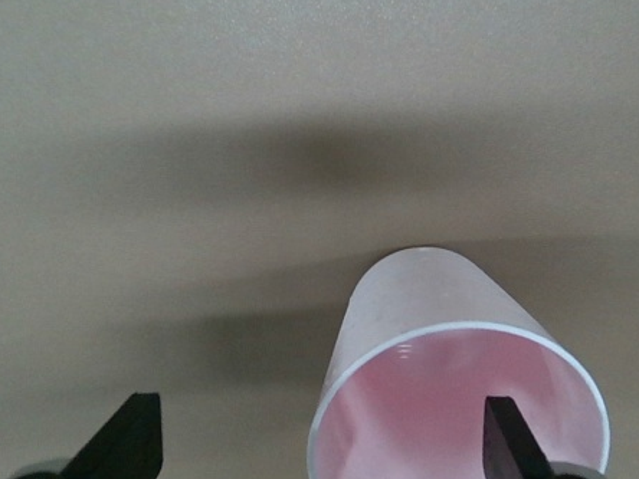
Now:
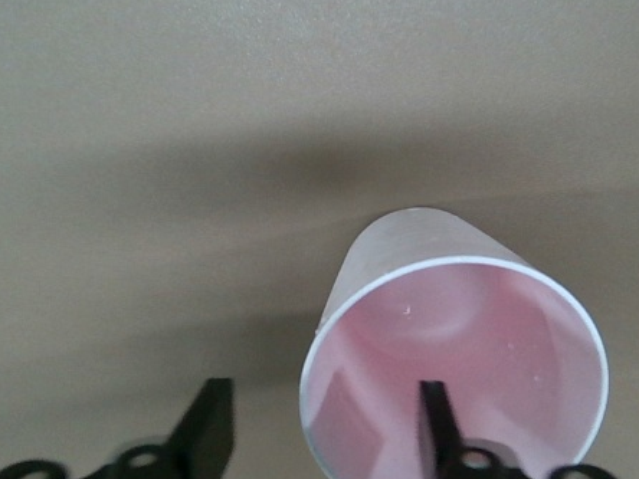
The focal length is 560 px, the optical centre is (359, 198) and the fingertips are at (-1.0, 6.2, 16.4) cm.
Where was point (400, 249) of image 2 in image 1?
[412, 304]
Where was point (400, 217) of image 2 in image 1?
[410, 260]
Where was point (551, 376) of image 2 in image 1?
[551, 430]
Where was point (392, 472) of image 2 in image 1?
out of view
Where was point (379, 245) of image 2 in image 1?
[389, 294]
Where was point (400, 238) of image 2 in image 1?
[412, 288]
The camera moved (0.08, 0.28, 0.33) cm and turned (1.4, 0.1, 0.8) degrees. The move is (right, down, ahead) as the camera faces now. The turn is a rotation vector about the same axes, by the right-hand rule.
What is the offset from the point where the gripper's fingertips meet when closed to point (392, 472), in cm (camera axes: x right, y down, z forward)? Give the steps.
In image 1: out of view, so can't triangulate
Depth by eye ≈ 15.3 cm
Right of the camera = (x - centre x) × depth / focal length = (392 - 359) × 15.3 / 560 = 0.9 cm
Down from the camera = (y - centre y) × depth / focal length = (472 - 198) × 15.3 / 560 = 7.5 cm
Offset = (right, down, depth) - fingertips = (0.9, 7.5, 15.3) - (-1.0, 6.2, 16.4) = (1.9, 1.3, -1.1) cm
Would closing now pinch that exact spot? maybe
